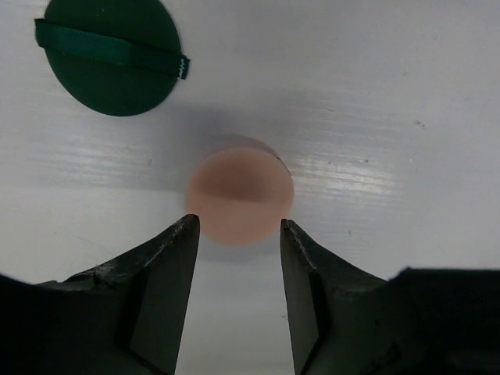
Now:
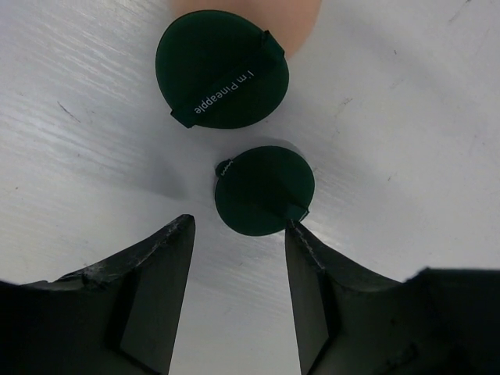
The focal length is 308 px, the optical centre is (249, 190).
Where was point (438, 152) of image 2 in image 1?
out of view
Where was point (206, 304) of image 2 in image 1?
[143, 223]
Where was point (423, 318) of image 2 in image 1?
on the gripper
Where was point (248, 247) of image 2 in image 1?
[144, 135]
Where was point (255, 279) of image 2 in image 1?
[180, 176]
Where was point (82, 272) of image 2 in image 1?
on the gripper
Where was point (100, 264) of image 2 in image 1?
on the gripper
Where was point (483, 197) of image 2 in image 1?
out of view
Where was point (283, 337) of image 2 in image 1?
[261, 244]
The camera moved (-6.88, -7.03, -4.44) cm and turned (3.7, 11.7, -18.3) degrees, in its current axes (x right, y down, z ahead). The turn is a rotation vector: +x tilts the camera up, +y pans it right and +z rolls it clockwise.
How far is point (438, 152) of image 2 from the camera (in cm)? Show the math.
Match in image 1: out of view, so can't triangulate
Depth by eye: about 17.2 cm
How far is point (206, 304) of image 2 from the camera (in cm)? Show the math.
Match in image 1: (143, 223)
Lens distortion: small
Corrected for the turn = (143, 223) rotated by (-3.7, -11.7, 18.3) degrees = (57, 198)
Disparity in x = 57 - 206 = -149 px
Pixels from centre = 57 - 249 = -192 px
Depth = (focal length * move right - pixels from centre * move ahead) / disparity = (308 * (-6.88) - (-192) * (-4.44)) / (-149) = (-2119.04 - 852.48) / (-149) = -2971.52 / (-149) = 19.9 cm
